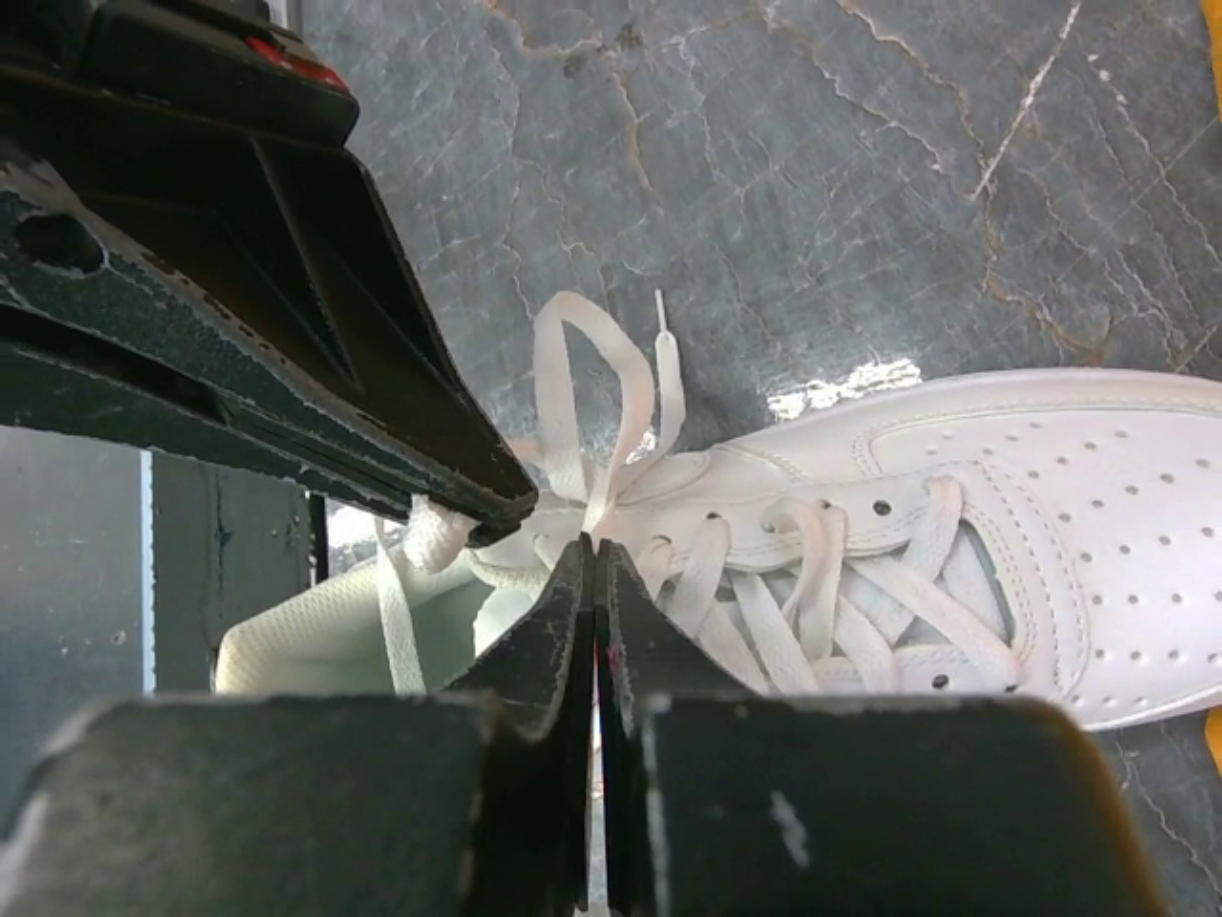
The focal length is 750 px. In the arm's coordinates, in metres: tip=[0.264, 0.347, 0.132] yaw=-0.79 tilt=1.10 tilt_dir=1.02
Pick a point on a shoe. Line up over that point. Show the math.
Shoe: pixel (990, 533)
Going straight down, the gripper lands at: (746, 577)
Gap right in the picture ≈ 0.072 m
Gap up in the picture ≈ 0.006 m
Picture right, in the arm's axes = (cos(yaw), sin(yaw)) = (cos(-0.79), sin(-0.79)) = (0.704, -0.710)
Picture up, in the arm's axes = (-sin(yaw), cos(yaw)) = (0.710, 0.704)
Move = gap right × picture right + gap up × picture up = 0.072 × (0.704, -0.710) + 0.006 × (0.710, 0.704) = (0.055, -0.047) m
New position = tip + move = (0.264, 0.347) + (0.055, -0.047) = (0.319, 0.300) m
Length of the move = √(0.055² + (-0.047)²) = 0.072 m
Lined up before the move (within 0.02 m)? 0.072 ≥ 0.02, so no
